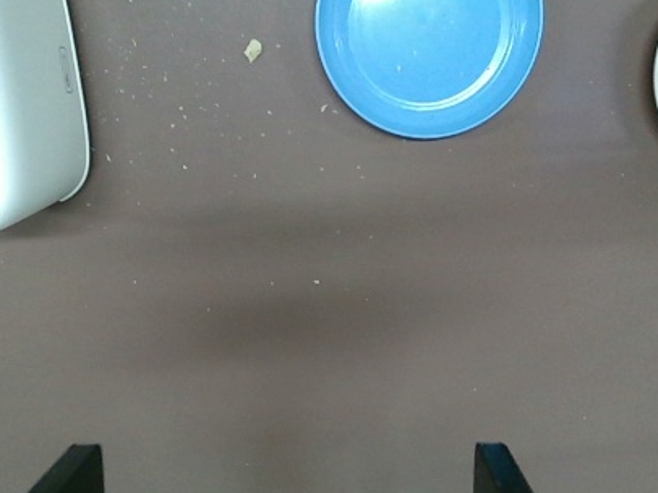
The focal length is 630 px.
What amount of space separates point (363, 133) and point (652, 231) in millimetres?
306

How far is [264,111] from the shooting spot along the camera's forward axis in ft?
1.88

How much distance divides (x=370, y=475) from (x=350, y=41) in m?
0.45

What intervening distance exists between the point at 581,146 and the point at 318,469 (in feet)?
1.40

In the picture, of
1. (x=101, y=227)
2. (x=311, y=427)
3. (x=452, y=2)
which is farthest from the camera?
(x=311, y=427)

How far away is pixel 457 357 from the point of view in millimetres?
651

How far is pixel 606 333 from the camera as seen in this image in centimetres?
65.1

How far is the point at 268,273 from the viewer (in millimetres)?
616

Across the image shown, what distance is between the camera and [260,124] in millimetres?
575

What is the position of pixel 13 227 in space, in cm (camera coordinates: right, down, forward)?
(-29.8, -1.8, 59.2)

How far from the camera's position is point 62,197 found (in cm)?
53.4

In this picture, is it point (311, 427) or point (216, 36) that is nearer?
point (216, 36)

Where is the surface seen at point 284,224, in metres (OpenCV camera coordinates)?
(-0.043, -0.021, 0.603)

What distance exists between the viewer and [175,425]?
25.96 inches

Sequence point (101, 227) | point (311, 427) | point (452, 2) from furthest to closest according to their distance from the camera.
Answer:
point (311, 427), point (101, 227), point (452, 2)

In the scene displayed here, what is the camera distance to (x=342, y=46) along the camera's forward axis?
54.7 centimetres

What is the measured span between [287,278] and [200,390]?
151mm

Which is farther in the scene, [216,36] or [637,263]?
[637,263]

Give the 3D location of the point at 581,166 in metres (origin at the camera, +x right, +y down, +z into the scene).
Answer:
(0.243, -0.077, 0.600)

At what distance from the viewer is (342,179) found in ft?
1.95

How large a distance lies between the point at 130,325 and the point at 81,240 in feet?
0.31

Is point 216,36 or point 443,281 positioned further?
point 443,281

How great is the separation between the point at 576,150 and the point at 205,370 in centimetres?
42.5
